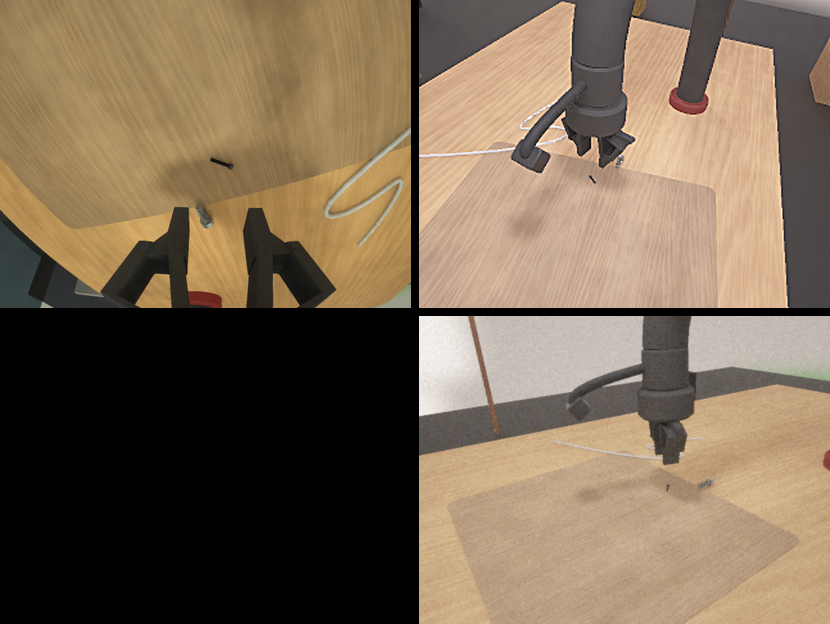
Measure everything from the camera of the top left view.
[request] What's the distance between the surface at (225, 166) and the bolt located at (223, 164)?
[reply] 0.3 cm
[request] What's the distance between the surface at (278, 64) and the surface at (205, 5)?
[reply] 5.6 cm
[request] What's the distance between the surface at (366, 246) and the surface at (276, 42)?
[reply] 31.7 cm
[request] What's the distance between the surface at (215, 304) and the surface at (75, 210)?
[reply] 28.0 cm
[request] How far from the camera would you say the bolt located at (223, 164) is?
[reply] 18.7 cm
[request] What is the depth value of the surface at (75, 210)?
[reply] 23.7 cm
